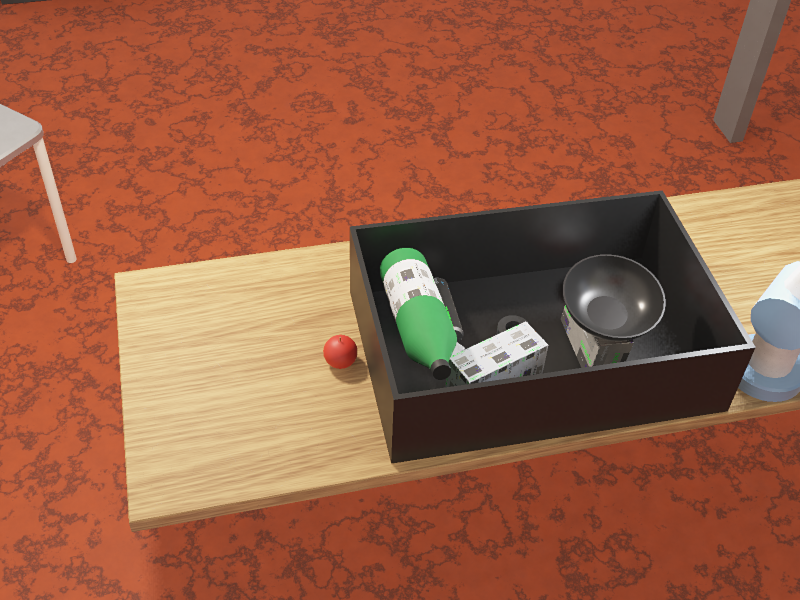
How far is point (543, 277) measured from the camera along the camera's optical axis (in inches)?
77.49

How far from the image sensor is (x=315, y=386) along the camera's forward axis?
5.796 ft

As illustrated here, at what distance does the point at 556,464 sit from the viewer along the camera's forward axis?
8.000 ft

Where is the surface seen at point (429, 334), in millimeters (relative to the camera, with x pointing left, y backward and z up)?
(-48, -1625, -56)

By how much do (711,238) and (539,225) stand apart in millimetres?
417

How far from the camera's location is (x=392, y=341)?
1841 millimetres

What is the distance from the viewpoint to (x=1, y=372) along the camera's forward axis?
2.583 meters

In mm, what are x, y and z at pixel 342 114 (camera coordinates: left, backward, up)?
(194, -3396, 626)

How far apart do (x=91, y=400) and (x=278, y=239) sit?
0.739 metres

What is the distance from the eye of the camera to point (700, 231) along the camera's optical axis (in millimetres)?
2080

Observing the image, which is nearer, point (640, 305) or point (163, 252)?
point (640, 305)

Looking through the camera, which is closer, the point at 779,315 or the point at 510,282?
the point at 779,315

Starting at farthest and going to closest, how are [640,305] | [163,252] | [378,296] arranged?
1. [163,252]
2. [378,296]
3. [640,305]

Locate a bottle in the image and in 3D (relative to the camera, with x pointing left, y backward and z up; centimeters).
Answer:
[419,310], at (-3.2, -166.5, -1.7)

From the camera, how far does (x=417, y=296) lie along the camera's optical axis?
66.79 inches

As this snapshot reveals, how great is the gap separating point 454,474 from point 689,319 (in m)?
0.795

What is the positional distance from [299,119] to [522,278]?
1619mm

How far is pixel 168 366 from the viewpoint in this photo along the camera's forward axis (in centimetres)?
178.8
